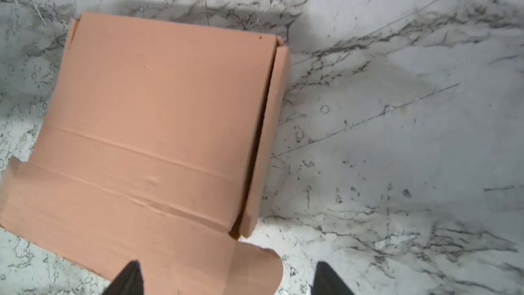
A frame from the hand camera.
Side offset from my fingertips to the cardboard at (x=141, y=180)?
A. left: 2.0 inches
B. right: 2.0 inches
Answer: A
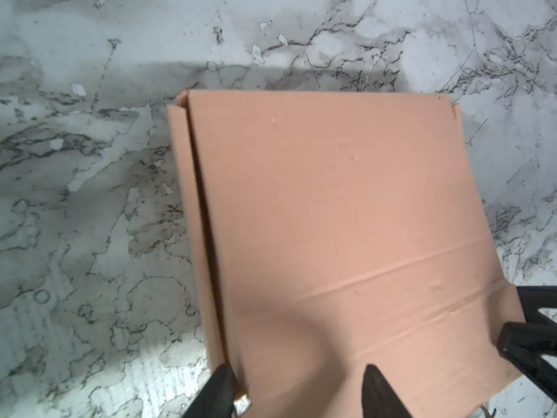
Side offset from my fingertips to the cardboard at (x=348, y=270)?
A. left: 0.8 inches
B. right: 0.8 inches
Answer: B
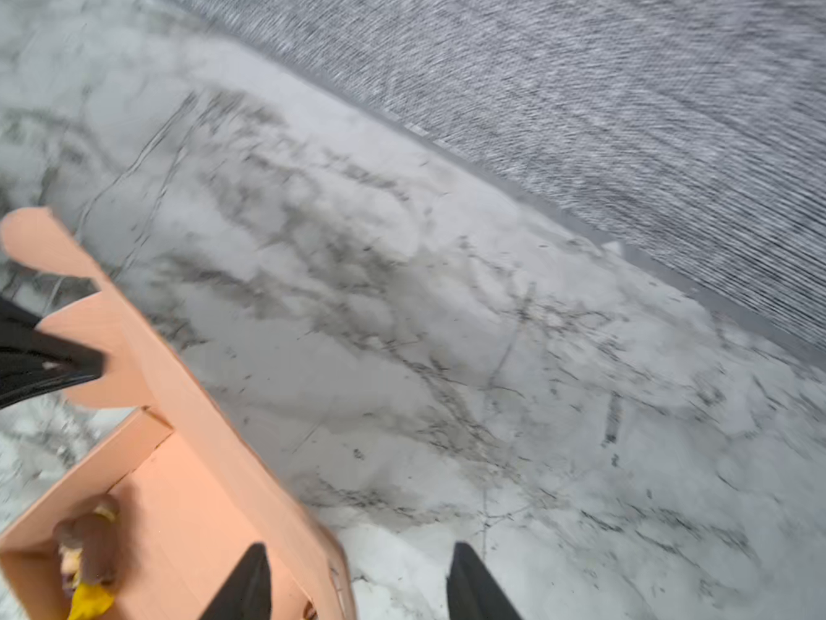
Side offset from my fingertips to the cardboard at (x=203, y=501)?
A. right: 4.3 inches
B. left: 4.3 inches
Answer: B
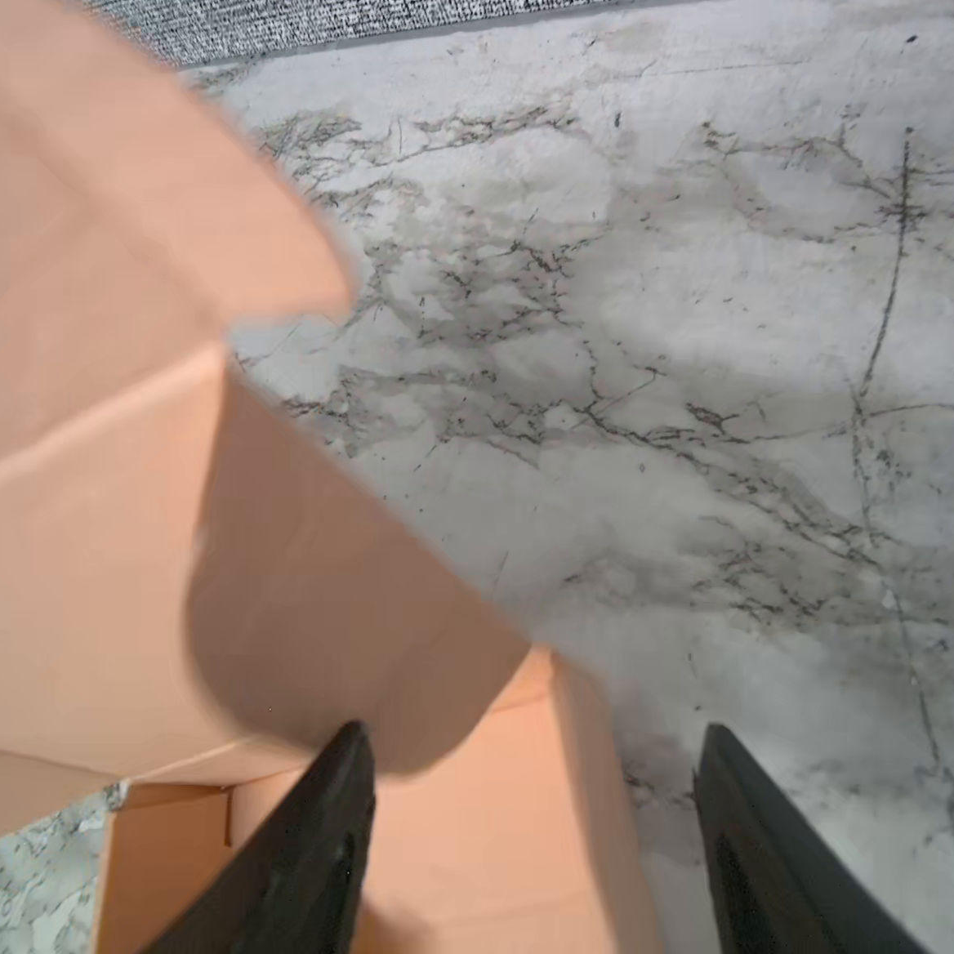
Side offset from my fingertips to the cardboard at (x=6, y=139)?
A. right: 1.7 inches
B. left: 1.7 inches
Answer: B
